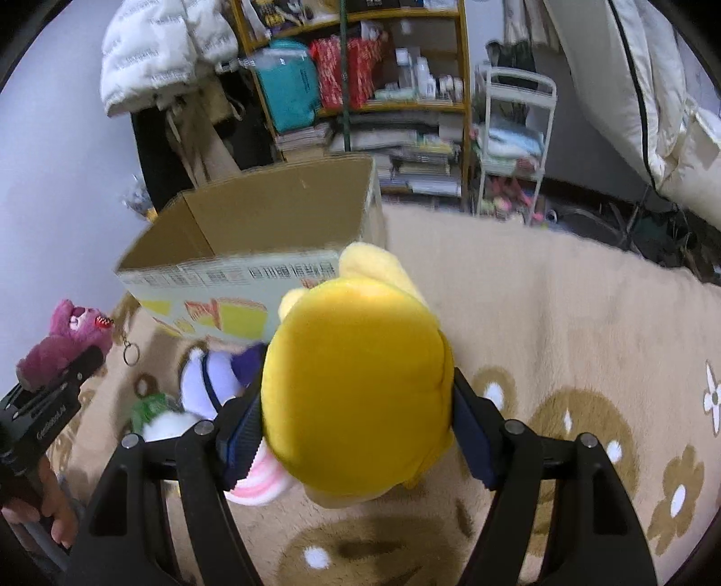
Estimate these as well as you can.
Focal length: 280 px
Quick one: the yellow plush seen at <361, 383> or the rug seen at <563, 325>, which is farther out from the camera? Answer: The rug
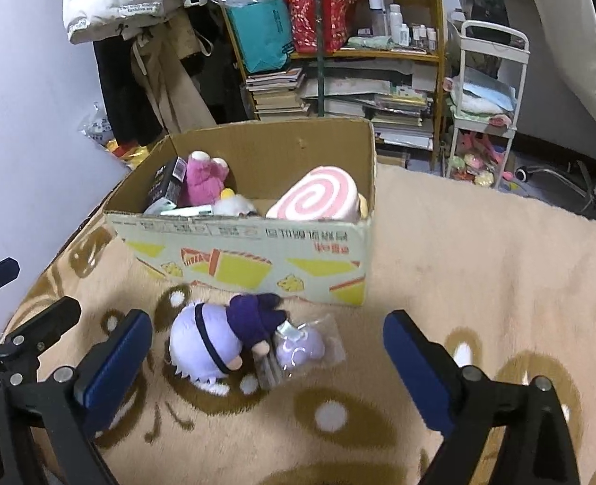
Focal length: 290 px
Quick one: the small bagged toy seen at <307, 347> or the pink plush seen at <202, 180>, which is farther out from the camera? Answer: The pink plush
